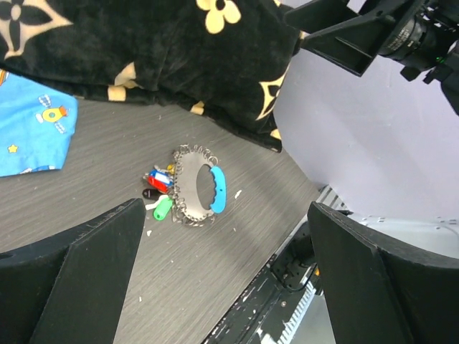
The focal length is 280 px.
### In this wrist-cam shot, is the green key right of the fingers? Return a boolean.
false

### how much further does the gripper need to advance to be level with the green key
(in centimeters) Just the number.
19.7

